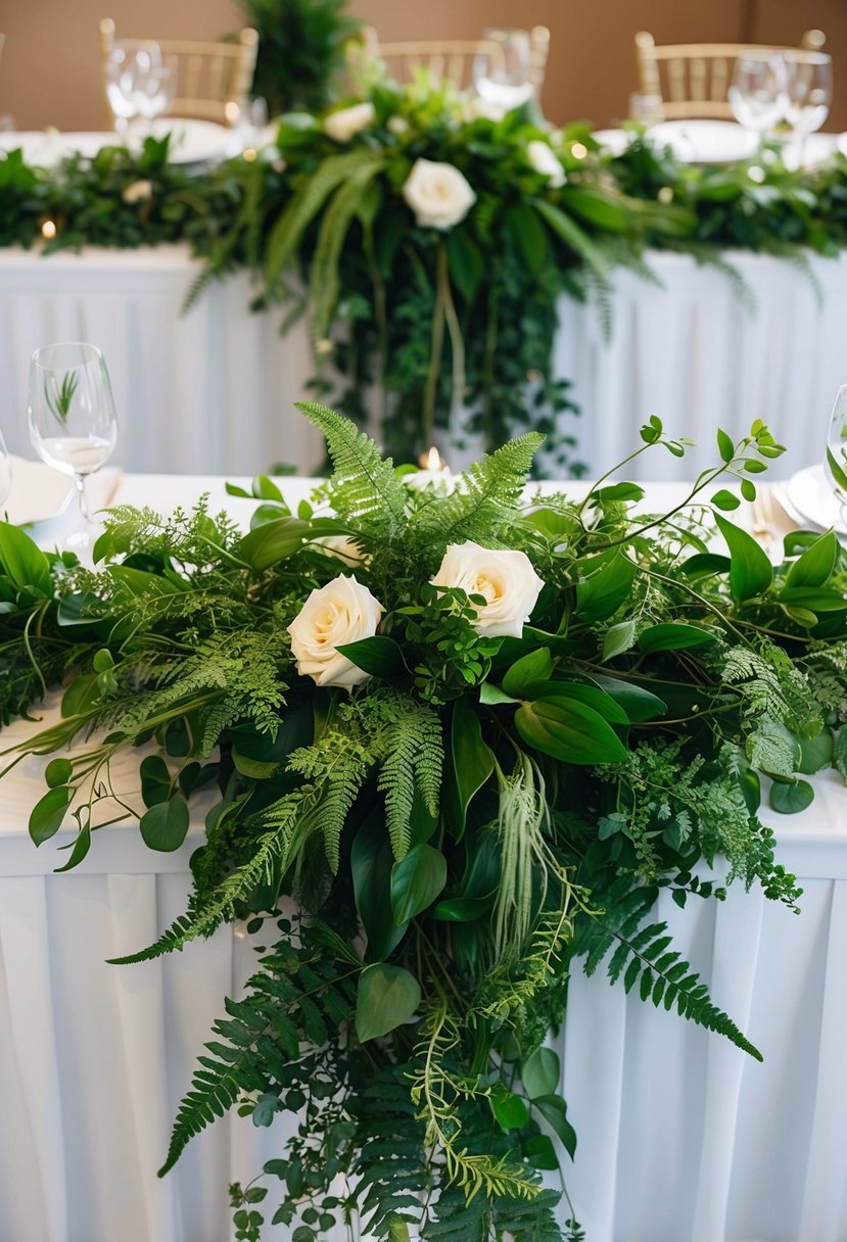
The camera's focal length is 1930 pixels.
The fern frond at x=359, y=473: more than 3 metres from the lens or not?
No.

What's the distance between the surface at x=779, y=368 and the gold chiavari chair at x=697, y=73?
~1.3 metres.

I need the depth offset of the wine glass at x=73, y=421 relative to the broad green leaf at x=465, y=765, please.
~0.5 metres.

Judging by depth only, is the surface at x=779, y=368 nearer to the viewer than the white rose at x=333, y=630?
No.

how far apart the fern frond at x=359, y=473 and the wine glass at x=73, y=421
~0.5 metres.

